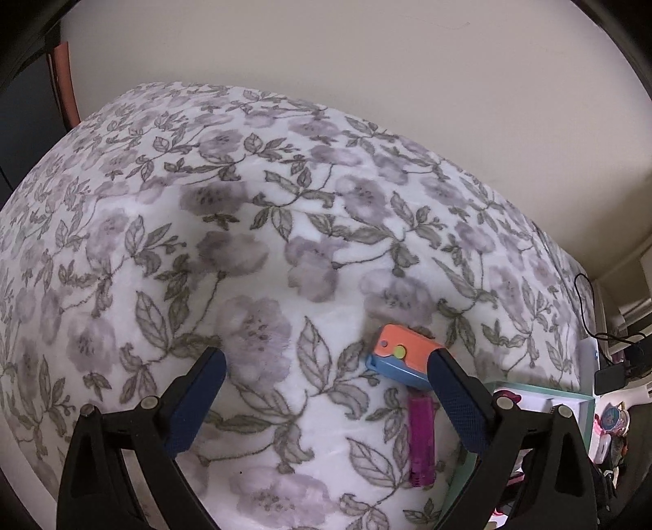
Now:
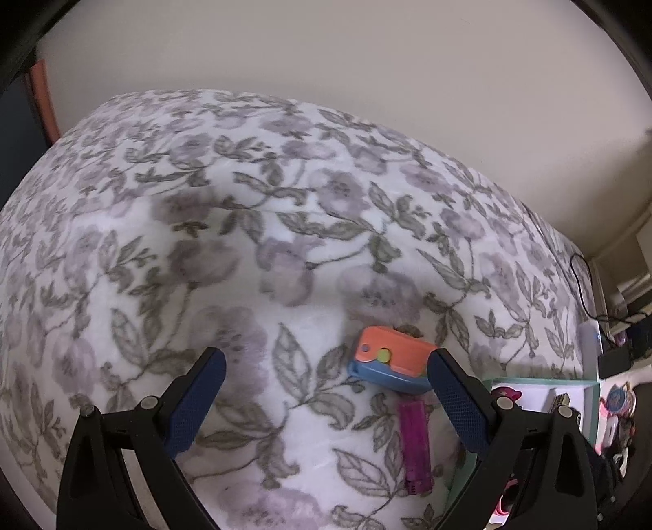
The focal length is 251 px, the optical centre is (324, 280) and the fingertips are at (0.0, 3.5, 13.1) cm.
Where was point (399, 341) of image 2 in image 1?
[414, 340]
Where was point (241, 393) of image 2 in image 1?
[263, 380]
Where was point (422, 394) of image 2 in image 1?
[430, 392]
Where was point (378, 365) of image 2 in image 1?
[394, 360]
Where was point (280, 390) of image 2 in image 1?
[301, 379]
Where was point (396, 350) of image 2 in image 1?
[411, 347]
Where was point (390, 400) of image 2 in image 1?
[401, 395]
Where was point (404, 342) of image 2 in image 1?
[418, 341]
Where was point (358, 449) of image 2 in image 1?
[369, 439]
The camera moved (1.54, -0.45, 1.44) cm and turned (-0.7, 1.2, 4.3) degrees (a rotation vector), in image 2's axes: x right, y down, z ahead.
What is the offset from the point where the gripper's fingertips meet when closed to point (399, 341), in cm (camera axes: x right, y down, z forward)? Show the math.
Same point in image 1: (414, 340)
Lens distortion: too large to triangulate
Estimated depth ≈ 16.8 cm
Right of the camera ≈ 5.3 cm
Down from the camera ≈ 4.3 cm
Offset = (right, down, depth) - fingertips = (5.3, 4.3, 16.8) - (0.0, 3.5, 13.1) = (5.3, 0.8, 3.7) cm
Between the fingers? no
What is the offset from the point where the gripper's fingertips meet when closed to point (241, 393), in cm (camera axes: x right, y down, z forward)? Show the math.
Same point in image 1: (263, 380)
Lens distortion: too large to triangulate
Estimated depth ≈ 15.2 cm
Right of the camera ≈ -5.7 cm
Down from the camera ≈ 7.7 cm
Offset = (right, down, depth) - fingertips = (-5.7, 7.7, 15.2) - (0.0, 3.5, 13.1) = (-5.7, 4.2, 2.1) cm
Between the fingers? no
